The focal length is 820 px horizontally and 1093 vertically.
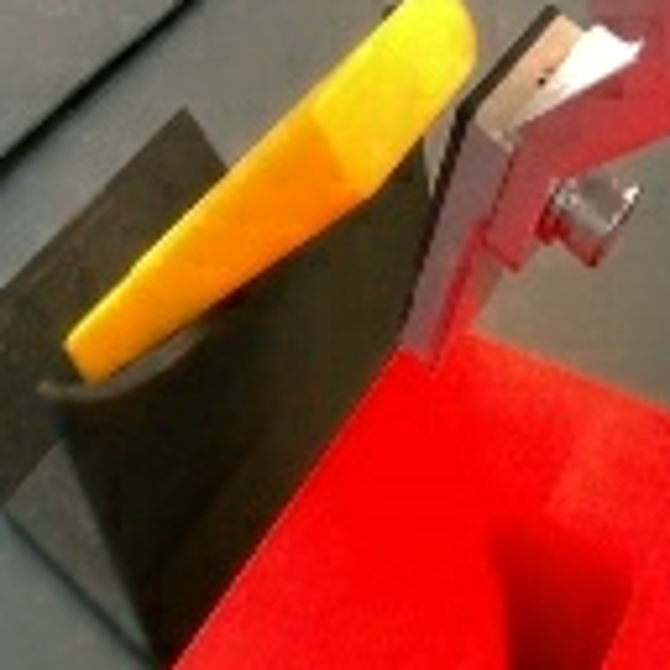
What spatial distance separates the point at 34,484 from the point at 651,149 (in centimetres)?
21.3

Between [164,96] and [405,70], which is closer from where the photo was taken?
[405,70]

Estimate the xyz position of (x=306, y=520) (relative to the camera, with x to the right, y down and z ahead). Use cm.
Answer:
(-0.6, 2.6, 15.7)

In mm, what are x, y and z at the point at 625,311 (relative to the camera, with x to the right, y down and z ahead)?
(80, -5, 246)

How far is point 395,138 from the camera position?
14.1 cm

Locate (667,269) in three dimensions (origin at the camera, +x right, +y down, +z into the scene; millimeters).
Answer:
(93, -15, 253)

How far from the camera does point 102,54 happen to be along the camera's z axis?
40.9 centimetres

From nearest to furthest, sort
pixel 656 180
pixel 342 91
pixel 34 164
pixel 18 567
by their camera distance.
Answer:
pixel 342 91, pixel 18 567, pixel 656 180, pixel 34 164

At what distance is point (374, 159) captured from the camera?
13.8 cm

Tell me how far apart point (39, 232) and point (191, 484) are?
186 millimetres

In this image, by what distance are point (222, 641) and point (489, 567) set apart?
0.05 meters

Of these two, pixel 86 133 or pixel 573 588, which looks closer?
pixel 573 588

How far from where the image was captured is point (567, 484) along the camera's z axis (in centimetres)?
15.2

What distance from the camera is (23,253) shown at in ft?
1.08

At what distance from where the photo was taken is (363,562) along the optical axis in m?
0.15

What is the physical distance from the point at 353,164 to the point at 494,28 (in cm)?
23.9

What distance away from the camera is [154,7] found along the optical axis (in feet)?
1.41

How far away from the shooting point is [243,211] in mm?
156

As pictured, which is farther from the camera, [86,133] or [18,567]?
[86,133]

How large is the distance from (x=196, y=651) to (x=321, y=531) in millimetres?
28

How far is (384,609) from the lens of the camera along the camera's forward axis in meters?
0.14

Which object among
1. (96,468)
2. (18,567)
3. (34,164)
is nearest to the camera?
(96,468)
